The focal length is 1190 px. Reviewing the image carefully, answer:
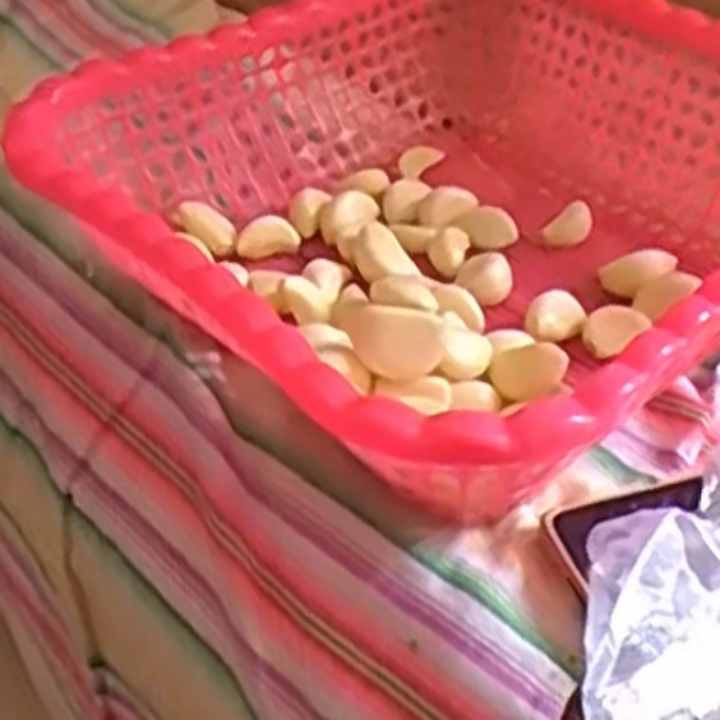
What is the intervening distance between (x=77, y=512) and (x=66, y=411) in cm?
4.4

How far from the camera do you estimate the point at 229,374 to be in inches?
19.02

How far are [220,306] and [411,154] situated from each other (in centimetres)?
22.9

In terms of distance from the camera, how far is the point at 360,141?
1.921 ft

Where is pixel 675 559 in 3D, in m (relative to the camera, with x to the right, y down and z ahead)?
(0.071, 0.045, 0.267)

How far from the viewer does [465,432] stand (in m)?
0.333

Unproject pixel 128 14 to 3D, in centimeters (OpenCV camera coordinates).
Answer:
(-13.8, -20.6, 70.1)

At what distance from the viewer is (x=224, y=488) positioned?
1.481ft

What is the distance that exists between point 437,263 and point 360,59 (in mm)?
127

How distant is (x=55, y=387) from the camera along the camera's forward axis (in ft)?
1.678

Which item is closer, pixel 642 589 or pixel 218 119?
pixel 642 589

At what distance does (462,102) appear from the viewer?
2.031 ft

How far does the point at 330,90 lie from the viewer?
0.572 meters

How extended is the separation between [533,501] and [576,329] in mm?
96

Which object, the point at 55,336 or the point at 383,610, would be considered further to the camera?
the point at 55,336

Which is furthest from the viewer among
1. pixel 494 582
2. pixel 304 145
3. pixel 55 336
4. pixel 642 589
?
pixel 304 145

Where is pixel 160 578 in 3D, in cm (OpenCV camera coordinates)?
(-7.4, 8.1, 45.6)

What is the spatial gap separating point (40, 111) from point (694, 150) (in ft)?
0.965

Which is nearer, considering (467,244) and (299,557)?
(299,557)

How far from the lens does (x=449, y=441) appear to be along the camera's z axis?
1.098 ft

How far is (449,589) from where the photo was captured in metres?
0.393

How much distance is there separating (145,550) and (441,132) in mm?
280

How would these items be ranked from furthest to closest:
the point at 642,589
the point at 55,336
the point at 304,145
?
1. the point at 304,145
2. the point at 55,336
3. the point at 642,589
